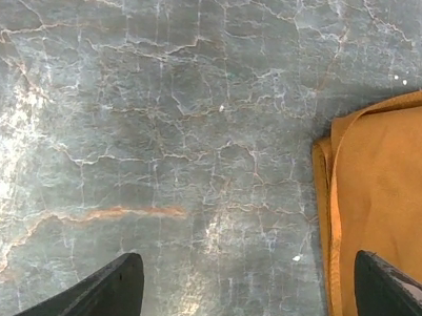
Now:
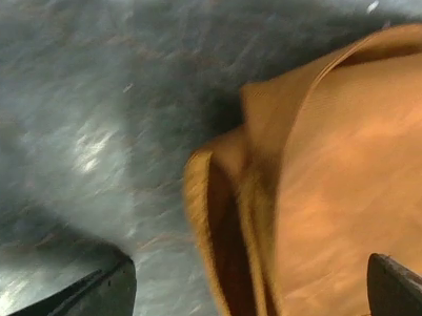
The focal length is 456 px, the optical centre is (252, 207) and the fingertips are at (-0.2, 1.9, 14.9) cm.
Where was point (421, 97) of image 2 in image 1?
out of view
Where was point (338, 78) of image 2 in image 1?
[372, 120]
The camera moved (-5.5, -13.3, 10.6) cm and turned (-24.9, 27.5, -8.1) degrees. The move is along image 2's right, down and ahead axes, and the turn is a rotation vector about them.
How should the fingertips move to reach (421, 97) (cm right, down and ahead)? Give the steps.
In image 1: out of view, so can't triangulate
Depth ≈ 17.9 cm
Right of the camera = (x − centre x) × depth ÷ focal length = (421 − 252) × 17.9 ÷ 456 = 6.6 cm
Down from the camera = (y − centre y) × depth ÷ focal length = (97 − 207) × 17.9 ÷ 456 = -4.3 cm
Offset = (right, down, depth) − fingertips = (6.6, -4.3, 17.9) − (-0.2, 1.9, 14.9) = (6.8, -6.2, 3.0) cm
Between the fingers? no
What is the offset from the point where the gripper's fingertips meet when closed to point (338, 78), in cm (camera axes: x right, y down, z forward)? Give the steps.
In image 1: (372, 120)
Lens distortion: small
With the camera's turn undone = (372, 120) rotated by (24.9, -27.5, 8.1) degrees = (177, -114)
Parallax in y = -114 − 78 = -192 px
Pixels from centre = -114 − 207 = -321 px
Depth = (focal length × move down − pixels from centre × move ahead) ÷ parallax = (456 × (-13.3) − (-321) × 10.6) ÷ (-192) = (-6064.8 − (-3402.6)) ÷ (-192) = -2662.2 ÷ (-192) = 13.9 cm
Right of the camera = (x − centre x) × depth ÷ focal length = (338 − 252) × 13.9 ÷ 456 = 2.6 cm
Down from the camera = (y − centre y) × depth ÷ focal length = (78 − 207) × 13.9 ÷ 456 = -3.9 cm
Offset = (right, down, depth) − fingertips = (2.6, -3.9, 13.9) − (-0.2, 1.9, 14.9) = (2.8, -5.8, -1.0) cm
Between the fingers? no
